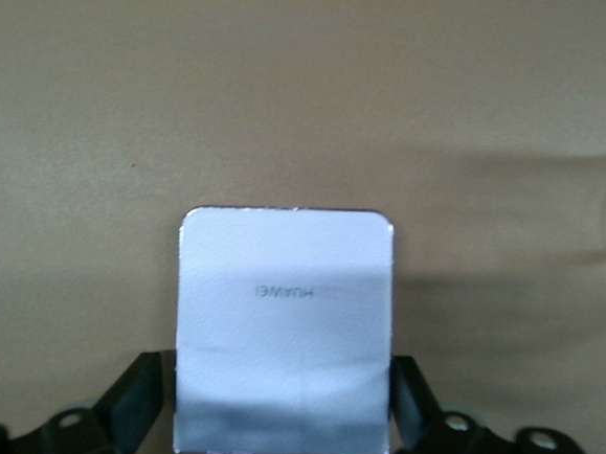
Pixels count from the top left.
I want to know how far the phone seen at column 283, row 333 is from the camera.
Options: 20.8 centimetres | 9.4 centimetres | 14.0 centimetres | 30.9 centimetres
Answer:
14.0 centimetres
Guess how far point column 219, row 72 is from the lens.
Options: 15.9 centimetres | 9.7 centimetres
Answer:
15.9 centimetres
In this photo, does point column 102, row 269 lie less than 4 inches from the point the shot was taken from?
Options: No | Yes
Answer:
No
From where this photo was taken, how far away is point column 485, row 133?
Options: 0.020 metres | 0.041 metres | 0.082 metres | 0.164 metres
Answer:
0.164 metres
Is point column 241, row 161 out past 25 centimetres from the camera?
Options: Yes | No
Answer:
No
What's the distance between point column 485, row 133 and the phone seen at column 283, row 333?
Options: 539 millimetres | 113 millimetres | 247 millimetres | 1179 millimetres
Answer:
113 millimetres
